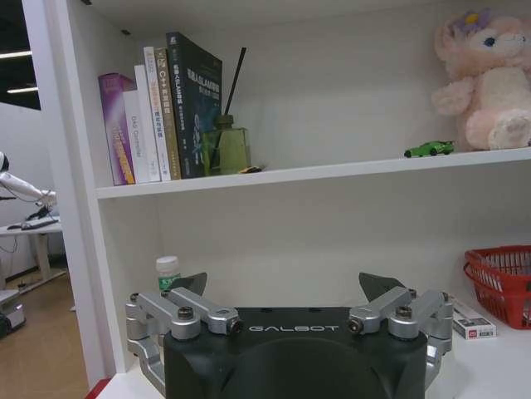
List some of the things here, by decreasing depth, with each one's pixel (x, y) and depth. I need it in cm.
- green glass diffuser bottle: [226, 148]; 65.1 cm
- book: [196, 74]; 63.0 cm
- white small box: [469, 323]; 61.6 cm
- red plastic basket: [501, 276]; 60.9 cm
- book: [139, 161]; 60.8 cm
- pink plush toy: [487, 58]; 60.1 cm
- book: [112, 86]; 59.4 cm
- book: [146, 118]; 59.3 cm
- white capped bottle: [167, 267]; 59.1 cm
- book: [168, 114]; 58.8 cm
- book: [149, 59]; 57.0 cm
- green toy car: [431, 148]; 53.3 cm

